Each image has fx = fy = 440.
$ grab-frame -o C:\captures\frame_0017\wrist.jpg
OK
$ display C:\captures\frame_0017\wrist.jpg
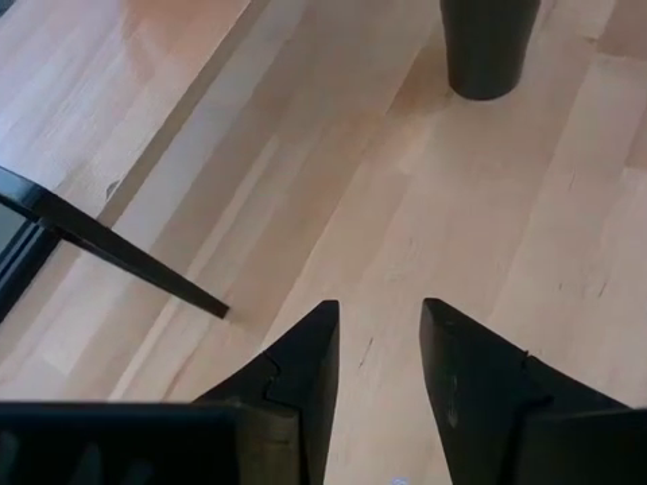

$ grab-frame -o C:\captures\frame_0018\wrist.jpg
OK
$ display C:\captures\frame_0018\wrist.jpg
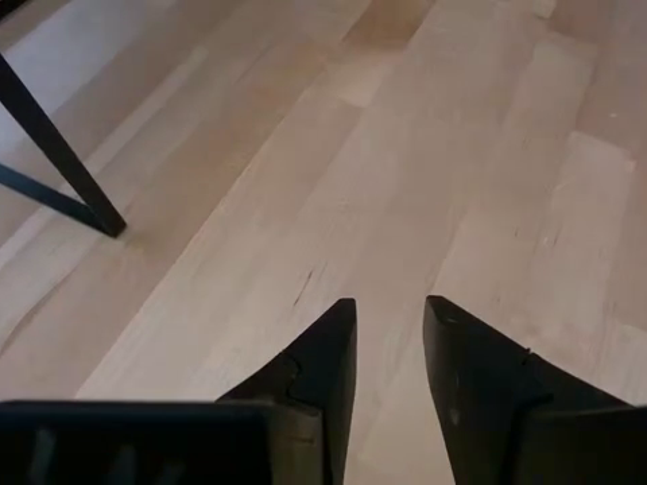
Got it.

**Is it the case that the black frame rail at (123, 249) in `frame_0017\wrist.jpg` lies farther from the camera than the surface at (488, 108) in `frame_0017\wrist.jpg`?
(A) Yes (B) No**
B

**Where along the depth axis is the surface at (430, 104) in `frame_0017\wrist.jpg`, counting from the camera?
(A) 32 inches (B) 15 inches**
B

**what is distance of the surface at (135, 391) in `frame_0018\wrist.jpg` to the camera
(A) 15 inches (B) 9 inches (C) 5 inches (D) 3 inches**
B

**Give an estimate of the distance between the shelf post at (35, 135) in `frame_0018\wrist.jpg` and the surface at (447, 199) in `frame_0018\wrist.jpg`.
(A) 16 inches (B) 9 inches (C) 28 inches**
B

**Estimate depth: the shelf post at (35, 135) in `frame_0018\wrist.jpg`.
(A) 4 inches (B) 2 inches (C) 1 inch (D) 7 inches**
D

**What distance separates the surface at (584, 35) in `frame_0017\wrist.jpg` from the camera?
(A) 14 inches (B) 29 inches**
A

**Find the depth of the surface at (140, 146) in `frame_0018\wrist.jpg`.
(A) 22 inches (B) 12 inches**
B

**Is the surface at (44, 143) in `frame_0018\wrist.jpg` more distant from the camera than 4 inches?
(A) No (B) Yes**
B

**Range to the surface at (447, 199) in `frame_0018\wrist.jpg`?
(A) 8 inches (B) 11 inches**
B

